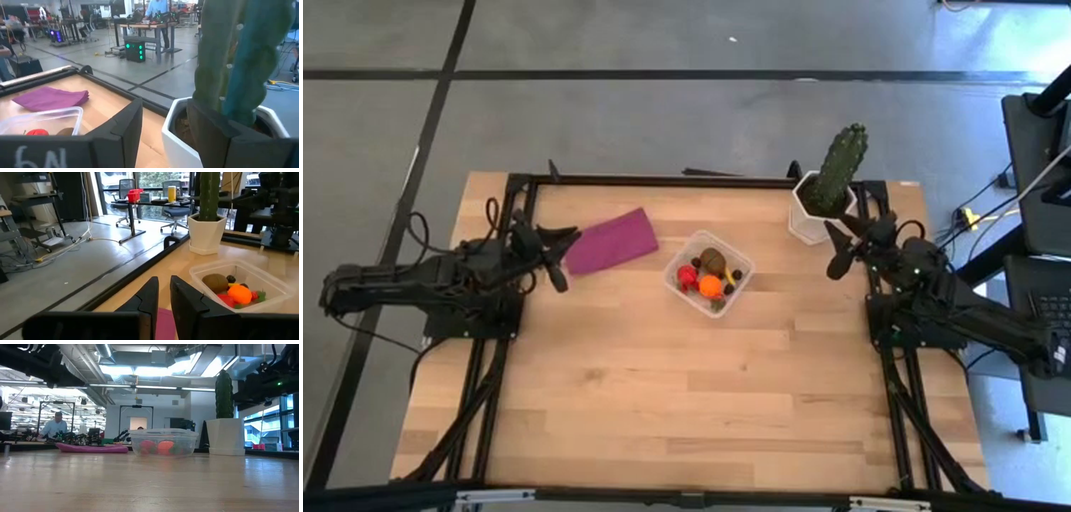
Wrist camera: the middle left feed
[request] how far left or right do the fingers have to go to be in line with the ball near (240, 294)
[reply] 18.8 cm right
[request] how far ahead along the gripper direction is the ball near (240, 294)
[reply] 19.1 cm
